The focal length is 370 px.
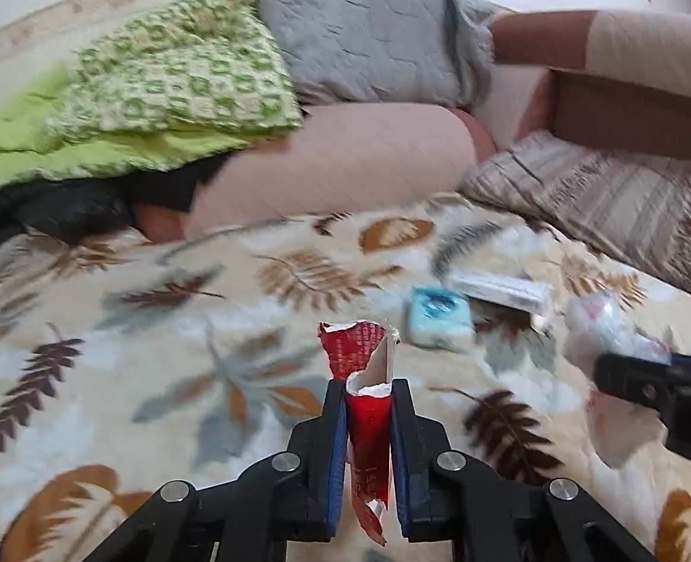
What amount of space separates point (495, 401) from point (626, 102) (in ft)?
2.610

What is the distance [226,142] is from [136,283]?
28.8cm

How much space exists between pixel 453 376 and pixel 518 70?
2.973 ft

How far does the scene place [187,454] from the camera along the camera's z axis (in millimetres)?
195

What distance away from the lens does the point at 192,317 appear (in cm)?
33.1

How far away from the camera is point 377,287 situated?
382 mm

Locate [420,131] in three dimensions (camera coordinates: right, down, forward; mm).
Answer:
(155, -320, 722)

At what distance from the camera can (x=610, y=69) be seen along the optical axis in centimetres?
54.8

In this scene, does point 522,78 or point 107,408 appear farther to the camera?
point 522,78

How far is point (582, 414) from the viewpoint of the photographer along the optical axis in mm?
213

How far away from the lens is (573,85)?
0.696m

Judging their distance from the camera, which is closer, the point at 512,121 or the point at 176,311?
the point at 176,311

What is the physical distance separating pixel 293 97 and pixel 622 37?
72.9 centimetres

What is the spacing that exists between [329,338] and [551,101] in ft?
3.140

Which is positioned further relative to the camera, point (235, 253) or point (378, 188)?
point (378, 188)

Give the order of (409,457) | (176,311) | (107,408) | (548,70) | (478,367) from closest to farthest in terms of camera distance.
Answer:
(409,457)
(107,408)
(478,367)
(176,311)
(548,70)

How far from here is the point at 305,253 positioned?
470 millimetres

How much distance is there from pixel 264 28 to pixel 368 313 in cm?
61.0

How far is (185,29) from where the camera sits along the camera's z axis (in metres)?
0.602

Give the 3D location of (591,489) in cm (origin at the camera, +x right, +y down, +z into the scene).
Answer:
(14.5, 12.4, 15.4)

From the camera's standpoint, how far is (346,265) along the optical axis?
43.9 cm

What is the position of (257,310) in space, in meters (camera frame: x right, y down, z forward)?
(-0.085, 0.028, 0.347)

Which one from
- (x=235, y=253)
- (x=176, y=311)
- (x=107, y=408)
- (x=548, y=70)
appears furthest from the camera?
(x=548, y=70)
